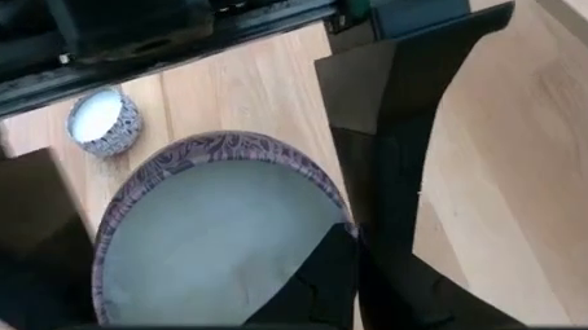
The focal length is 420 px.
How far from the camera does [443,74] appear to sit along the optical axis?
0.299 ft

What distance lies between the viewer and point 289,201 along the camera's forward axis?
10.2 centimetres

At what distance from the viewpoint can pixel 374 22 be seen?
0.090 metres

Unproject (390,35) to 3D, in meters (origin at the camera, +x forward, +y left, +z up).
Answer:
(0.089, -0.021, 0.028)

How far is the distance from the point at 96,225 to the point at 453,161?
30.7cm

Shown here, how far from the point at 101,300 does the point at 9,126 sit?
46.0 centimetres

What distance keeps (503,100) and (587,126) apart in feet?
0.194

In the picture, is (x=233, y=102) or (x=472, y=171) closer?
(x=472, y=171)

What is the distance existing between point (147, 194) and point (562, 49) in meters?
0.342

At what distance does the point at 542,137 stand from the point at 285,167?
0.872ft

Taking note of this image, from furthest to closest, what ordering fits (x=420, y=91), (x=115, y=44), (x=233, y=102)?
(x=233, y=102) → (x=420, y=91) → (x=115, y=44)

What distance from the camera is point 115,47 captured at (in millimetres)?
69

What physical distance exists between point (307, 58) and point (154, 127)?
0.158 metres

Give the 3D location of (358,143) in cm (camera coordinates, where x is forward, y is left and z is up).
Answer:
(10.6, -1.6, 0.6)

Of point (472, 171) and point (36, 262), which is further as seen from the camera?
point (472, 171)

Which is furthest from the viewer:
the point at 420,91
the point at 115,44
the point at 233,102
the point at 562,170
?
the point at 233,102

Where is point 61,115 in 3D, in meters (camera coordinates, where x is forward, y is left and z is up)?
(0.445, 0.243, 0.051)

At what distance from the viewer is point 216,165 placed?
0.100 metres

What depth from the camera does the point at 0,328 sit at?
0.363 metres

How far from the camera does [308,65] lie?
0.380 metres

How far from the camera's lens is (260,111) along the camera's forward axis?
37.4 centimetres

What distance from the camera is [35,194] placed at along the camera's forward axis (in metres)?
0.107

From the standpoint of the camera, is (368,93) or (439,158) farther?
(439,158)
